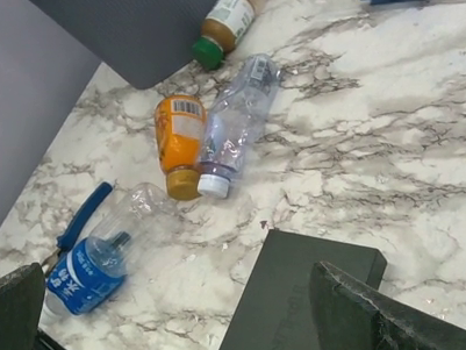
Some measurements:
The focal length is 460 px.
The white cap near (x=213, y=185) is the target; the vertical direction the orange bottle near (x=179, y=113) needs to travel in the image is down.
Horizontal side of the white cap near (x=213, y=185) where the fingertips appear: left
